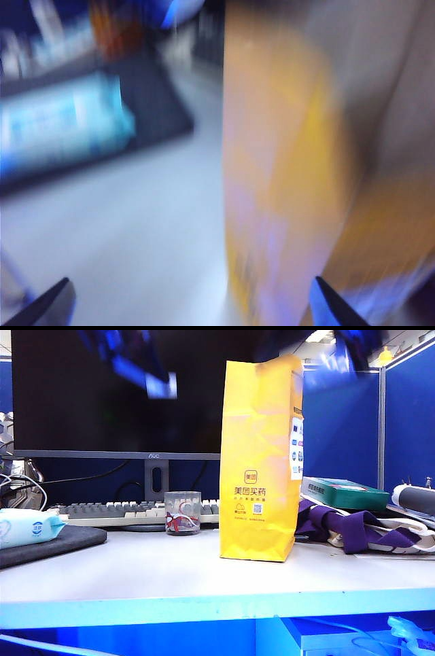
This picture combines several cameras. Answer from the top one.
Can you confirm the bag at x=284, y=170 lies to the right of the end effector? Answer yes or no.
yes
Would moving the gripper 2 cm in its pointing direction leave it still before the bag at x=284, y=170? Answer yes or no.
yes
